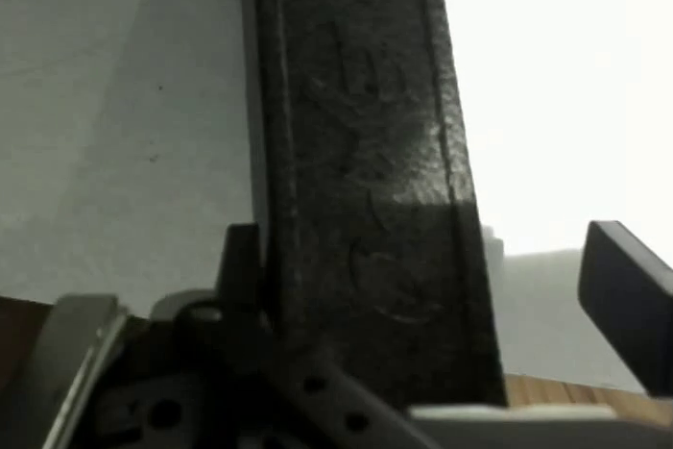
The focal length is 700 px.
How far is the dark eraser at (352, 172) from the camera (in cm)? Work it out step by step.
Real size ~ 4.9 cm
Opposite edges: (264, 186), (467, 155)
Size in the image = sqrt((467 - 264)**2 + (186 - 155)**2) = 205 px
Depth = focal length * real size / size in the image = 700 * 4.9 / 205 = 16.7 cm
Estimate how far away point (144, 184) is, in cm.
23.3
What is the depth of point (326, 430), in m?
0.084
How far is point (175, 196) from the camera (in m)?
0.232
